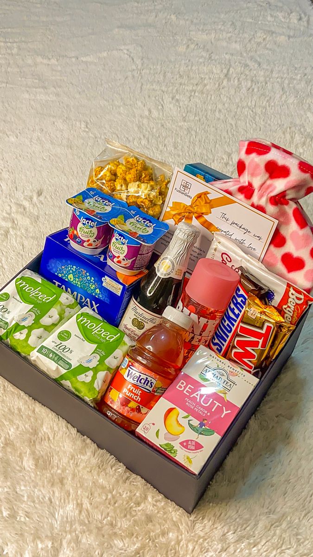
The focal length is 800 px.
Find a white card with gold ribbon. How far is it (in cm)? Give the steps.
Pixel: (213, 217)
Edges: (166, 199), (271, 238)
Apparent span = √((271 - 166)² + (238 - 199)²) = 112 px
Real span ≈ 14.8 cm
Distance = focal length × real span / apparent span = 800 × 14.8 / 112 = 105.7 cm
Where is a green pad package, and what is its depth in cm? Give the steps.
Pixel: (83, 354)
Edges: (43, 370), (127, 337)
Apparent span = √((127 - 43)² + (370 - 337)²) = 90 px
Real span ≈ 11.3 cm
Distance = focal length × real span / apparent span = 800 × 11.3 / 90 = 100.4 cm
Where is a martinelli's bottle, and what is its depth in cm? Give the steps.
Pixel: (160, 283)
Edges: (130, 337), (194, 226)
Apparent span = √((194 - 130)² + (337 - 226)²) = 128 px
Real span ≈ 16.3 cm
Distance = focal length × real span / apparent span = 800 × 16.3 / 128 = 101.9 cm
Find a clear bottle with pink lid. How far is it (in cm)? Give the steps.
Pixel: (206, 300)
Edges: (187, 360), (218, 261)
Apparent span = √((218 - 187)² + (360 - 261)²) = 104 px
Real span ≈ 13.0 cm
Distance = focal length × real span / apparent span = 800 × 13.0 / 104 = 100.0 cm
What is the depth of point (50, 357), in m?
0.985
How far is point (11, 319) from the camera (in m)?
1.015
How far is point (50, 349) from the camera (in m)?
0.993
